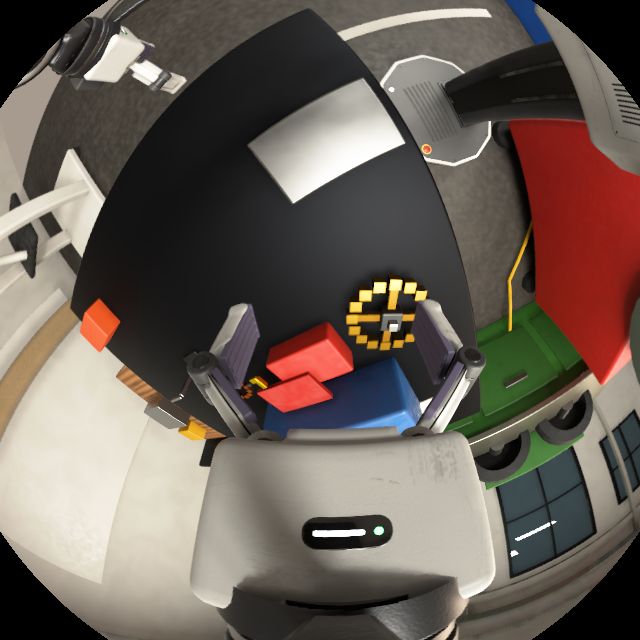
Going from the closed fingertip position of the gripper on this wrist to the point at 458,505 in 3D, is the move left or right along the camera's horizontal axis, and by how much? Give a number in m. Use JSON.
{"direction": "right", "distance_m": 0.022}

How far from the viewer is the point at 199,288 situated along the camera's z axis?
1.947 feet

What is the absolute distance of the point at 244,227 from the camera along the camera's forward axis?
1.603 ft

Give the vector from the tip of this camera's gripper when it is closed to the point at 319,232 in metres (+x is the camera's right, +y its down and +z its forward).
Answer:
(-0.010, -0.196, 0.360)

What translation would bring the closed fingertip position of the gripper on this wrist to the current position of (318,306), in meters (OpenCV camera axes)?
(-0.013, -0.035, 0.486)

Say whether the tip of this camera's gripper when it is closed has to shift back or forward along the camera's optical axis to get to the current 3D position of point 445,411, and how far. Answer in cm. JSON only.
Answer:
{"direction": "back", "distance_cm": 6.2}

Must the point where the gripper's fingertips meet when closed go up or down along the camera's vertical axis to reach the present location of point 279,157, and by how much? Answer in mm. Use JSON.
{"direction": "up", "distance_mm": 301}

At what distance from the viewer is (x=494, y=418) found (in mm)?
1118

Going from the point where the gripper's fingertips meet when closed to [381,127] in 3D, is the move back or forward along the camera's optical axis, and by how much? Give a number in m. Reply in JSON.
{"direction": "forward", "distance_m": 0.172}

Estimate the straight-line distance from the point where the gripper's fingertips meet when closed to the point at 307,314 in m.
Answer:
0.506

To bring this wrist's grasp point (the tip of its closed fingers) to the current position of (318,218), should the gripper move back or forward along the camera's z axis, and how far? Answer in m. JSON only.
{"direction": "forward", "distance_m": 0.339}

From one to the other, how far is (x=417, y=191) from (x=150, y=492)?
106.34 inches

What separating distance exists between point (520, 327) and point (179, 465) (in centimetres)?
335.9

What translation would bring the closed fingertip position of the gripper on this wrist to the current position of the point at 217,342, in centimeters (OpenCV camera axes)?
(-5.9, 1.3, -3.2)

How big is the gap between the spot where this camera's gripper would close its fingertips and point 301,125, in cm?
39.4

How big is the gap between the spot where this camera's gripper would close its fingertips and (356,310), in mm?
440

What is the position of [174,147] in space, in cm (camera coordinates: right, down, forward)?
(-33.5, -39.8, 35.2)

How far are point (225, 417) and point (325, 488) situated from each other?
0.175 ft

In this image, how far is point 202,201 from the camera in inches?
17.46

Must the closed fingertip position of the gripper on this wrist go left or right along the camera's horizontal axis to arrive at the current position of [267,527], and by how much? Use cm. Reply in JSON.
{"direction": "left", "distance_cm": 2.0}
